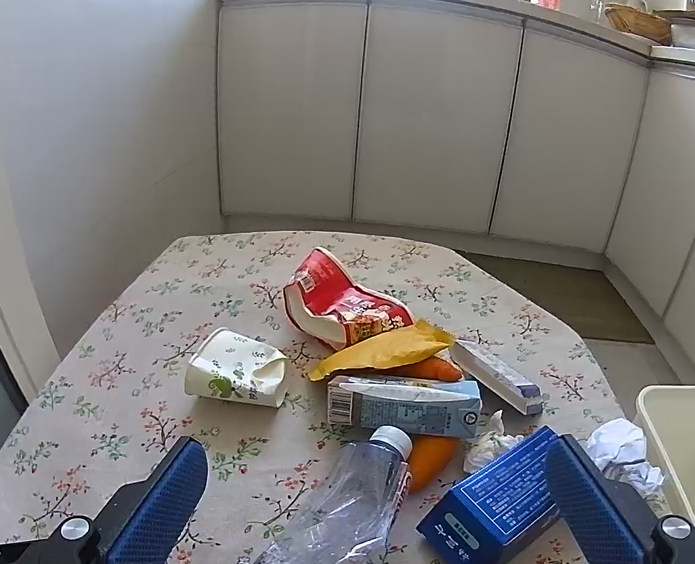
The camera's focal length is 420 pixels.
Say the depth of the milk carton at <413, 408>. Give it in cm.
approximately 30.1 cm
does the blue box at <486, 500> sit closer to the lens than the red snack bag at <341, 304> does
yes
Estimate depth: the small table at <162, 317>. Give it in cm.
approximately 46.4 cm
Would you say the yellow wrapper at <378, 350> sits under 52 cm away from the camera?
yes
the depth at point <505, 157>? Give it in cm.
approximately 106.8 cm
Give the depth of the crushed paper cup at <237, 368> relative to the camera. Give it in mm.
approximately 361 mm
